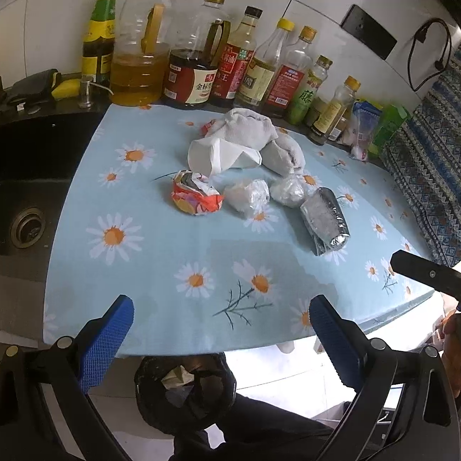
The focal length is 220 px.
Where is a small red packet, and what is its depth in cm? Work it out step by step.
Pixel: (193, 195)
Edge pixels: (173, 187), (222, 201)
Apparent span = √((222 - 173)² + (201 - 187)²) = 51 px
Actual span ≈ 6.0 cm
Distance from the camera = focal length × actual span / apparent span = 220 × 6.0 / 51 = 25.9 cm
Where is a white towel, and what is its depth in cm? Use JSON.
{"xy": [244, 127], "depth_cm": 28.0}
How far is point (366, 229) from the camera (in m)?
0.368
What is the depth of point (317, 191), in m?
0.283
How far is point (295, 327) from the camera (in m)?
0.232
